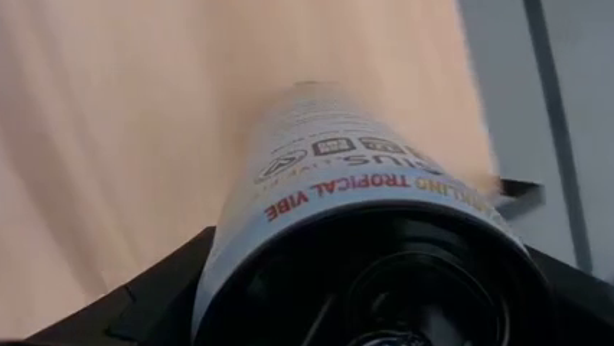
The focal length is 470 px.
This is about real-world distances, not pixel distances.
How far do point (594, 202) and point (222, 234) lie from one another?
6.152 ft

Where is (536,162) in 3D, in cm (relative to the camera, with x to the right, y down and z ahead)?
(76.5, -3.6, 154.4)

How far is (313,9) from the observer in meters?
0.233

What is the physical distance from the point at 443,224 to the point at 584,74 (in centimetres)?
180.3

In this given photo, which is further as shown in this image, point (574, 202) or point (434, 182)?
point (574, 202)

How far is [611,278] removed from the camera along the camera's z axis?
5.588 ft

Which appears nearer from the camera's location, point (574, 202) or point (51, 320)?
point (51, 320)

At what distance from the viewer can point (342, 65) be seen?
0.241 meters

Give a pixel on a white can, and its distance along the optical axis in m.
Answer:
(337, 214), 0.071 m

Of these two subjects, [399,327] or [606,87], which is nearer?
[399,327]

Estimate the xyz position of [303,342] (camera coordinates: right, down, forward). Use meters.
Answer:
(-0.001, 0.026, 0.073)

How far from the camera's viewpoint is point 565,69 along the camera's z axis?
5.088ft

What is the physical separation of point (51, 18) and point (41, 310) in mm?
233

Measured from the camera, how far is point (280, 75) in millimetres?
231

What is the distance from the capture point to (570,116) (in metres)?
1.575

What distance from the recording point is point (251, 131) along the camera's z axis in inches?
8.90

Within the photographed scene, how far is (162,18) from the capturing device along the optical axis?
21.2 cm

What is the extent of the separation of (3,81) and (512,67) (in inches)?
57.98
